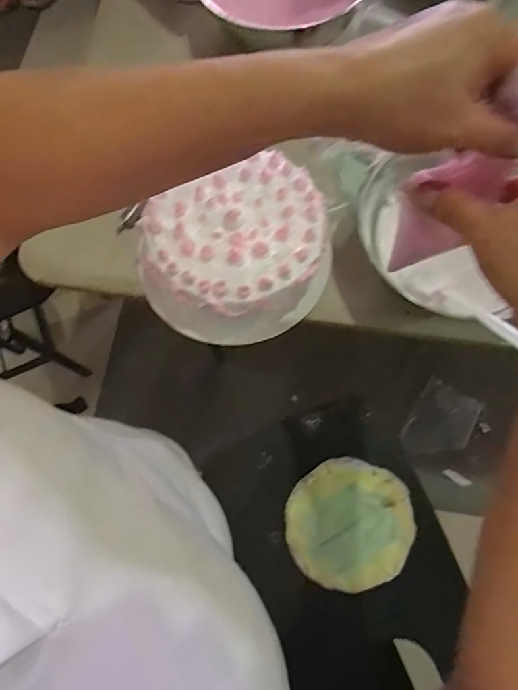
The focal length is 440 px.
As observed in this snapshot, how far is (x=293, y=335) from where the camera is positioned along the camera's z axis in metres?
1.115

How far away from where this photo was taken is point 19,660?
0.485ft

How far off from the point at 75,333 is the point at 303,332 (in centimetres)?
67.0

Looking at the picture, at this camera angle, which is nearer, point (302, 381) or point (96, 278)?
point (96, 278)

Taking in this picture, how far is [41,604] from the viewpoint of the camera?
0.551 feet

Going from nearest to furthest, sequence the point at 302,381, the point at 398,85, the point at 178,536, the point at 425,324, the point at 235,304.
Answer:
the point at 398,85, the point at 178,536, the point at 235,304, the point at 425,324, the point at 302,381

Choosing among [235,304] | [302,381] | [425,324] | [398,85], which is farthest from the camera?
[302,381]

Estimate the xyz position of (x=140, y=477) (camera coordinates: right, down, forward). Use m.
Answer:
(-0.076, 0.085, 0.280)

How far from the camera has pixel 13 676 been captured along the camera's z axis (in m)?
0.143

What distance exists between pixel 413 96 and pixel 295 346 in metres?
0.914

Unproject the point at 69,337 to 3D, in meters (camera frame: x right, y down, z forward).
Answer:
(-0.555, -0.021, 1.279)

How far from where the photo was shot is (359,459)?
59.7 centimetres

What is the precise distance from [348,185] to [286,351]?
578mm

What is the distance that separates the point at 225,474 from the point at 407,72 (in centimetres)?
51.6

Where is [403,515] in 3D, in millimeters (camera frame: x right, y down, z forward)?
(190, 224, 573)

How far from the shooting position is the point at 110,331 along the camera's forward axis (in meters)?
1.294

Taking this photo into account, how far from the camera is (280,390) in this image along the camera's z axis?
1.100 m

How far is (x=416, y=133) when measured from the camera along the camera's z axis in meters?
0.216

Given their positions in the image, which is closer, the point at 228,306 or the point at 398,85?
the point at 398,85

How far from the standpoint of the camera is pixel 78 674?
15.5 cm

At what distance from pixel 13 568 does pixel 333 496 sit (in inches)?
18.49

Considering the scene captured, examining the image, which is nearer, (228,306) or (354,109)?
(354,109)

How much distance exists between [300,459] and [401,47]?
0.492 metres
